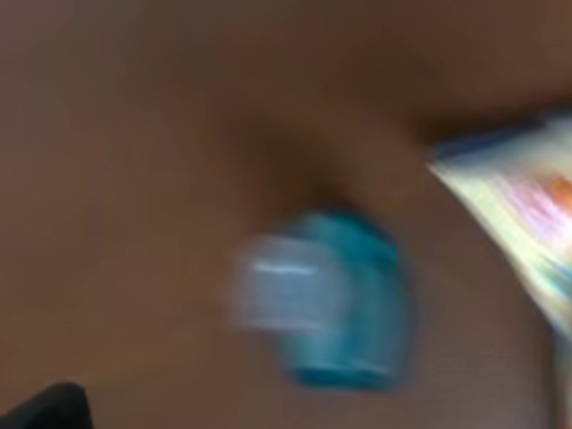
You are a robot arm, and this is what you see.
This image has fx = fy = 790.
Depth to point (410, 361), please.
Answer:
~425 millimetres
Where along the depth axis is point (227, 369), counting from the camera?
Answer:
~453 millimetres
Distance of point (239, 227) from the lens?
Answer:
~467 millimetres
